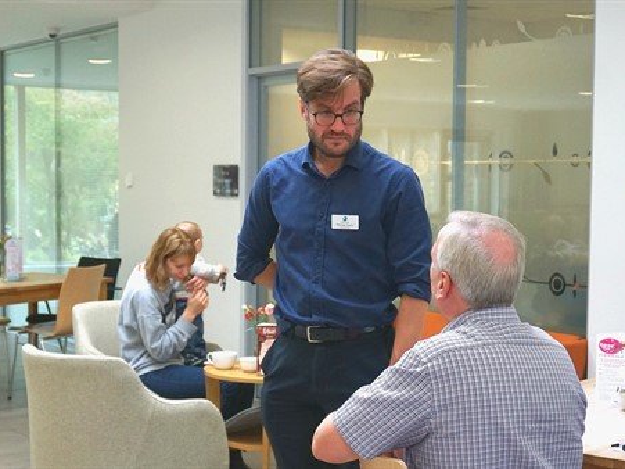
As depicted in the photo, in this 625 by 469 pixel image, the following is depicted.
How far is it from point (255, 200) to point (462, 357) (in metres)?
1.03

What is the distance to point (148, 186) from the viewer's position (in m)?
9.18

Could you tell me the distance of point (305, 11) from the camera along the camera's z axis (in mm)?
7764

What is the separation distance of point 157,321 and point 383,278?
2.45 metres

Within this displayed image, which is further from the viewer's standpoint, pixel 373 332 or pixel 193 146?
pixel 193 146

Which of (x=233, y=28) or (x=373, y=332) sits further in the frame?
(x=233, y=28)

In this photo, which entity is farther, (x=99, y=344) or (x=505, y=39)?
(x=505, y=39)

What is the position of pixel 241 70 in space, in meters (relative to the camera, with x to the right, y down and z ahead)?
(-0.51, -1.18, 8.07)

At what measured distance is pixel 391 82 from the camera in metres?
7.08

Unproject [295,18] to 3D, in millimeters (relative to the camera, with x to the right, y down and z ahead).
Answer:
(-116, -1499, 7844)

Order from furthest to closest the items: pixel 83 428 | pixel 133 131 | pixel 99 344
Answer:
pixel 133 131, pixel 99 344, pixel 83 428

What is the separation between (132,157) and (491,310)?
7.49 metres

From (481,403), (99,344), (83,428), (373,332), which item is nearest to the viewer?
(481,403)

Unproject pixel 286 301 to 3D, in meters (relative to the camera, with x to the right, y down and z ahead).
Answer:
(-0.07, 0.17, 2.88)

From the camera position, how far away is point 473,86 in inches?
257

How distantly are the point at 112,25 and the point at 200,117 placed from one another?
6.05 ft

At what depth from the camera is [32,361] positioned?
3971 mm

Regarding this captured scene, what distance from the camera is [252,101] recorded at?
8100 millimetres

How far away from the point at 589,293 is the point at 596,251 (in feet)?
0.73

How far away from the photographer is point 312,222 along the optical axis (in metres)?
2.81

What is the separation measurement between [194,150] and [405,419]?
6662 millimetres

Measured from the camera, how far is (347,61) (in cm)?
270

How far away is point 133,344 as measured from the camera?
511cm
